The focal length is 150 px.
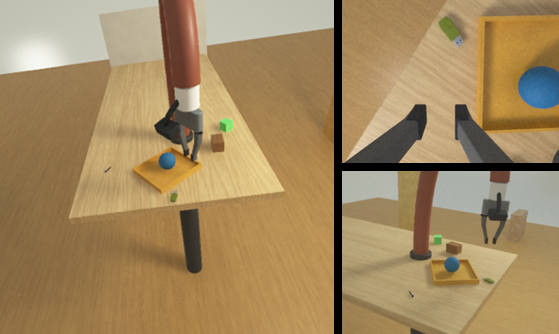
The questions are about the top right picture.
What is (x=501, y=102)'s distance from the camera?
23.7 cm

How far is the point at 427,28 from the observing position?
1.036 meters

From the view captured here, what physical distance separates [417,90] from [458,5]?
13.6cm

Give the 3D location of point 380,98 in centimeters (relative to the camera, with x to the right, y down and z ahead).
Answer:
(-53.4, 13.0, 117.5)

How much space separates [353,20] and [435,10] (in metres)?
0.553

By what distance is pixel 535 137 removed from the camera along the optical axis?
259 mm

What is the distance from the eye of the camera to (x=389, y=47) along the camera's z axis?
1.068 metres

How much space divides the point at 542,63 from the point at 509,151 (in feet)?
0.527

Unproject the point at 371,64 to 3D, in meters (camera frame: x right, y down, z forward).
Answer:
(-0.571, -0.121, 1.102)

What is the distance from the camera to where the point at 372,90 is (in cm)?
115.6

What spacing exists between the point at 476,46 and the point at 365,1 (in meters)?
1.078

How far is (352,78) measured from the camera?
112.9cm

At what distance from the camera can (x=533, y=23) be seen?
0.670 ft

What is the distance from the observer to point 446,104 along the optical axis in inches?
9.43

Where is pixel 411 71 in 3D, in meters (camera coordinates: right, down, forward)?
(-0.057, -0.014, 0.225)

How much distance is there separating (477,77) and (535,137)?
5.91 inches

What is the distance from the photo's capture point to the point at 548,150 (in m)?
0.267
